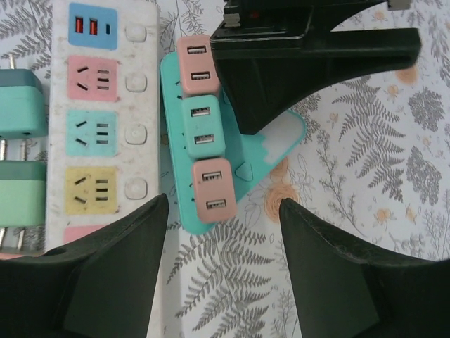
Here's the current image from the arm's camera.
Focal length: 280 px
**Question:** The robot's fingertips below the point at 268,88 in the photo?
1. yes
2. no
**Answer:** 1

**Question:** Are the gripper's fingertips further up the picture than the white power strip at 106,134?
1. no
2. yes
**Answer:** 1

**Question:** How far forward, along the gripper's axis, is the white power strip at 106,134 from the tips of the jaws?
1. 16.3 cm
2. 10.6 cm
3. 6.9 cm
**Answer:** 3

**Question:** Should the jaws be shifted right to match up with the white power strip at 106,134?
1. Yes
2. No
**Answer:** 2

